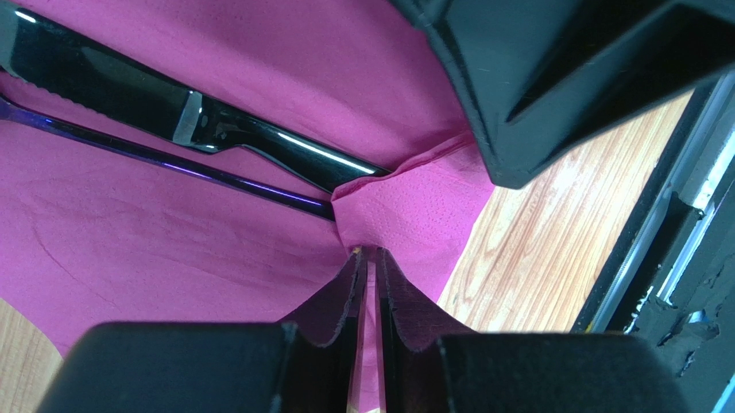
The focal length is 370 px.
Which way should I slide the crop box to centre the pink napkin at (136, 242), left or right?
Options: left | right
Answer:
left
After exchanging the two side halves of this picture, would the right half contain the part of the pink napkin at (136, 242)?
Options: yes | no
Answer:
yes
